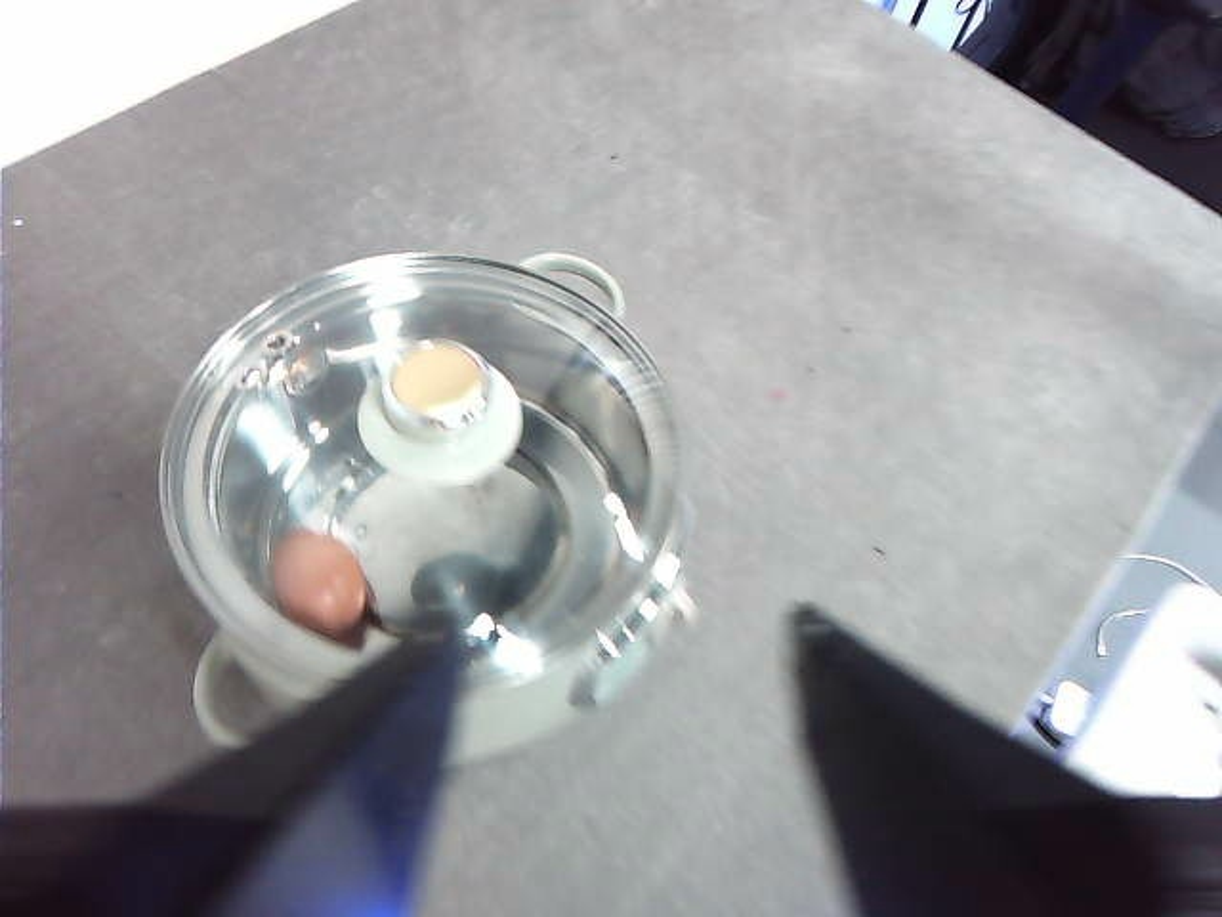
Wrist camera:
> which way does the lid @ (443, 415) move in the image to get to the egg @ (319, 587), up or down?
down
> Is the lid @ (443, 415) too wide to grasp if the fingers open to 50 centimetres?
no
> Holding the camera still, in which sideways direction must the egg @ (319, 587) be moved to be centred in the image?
right
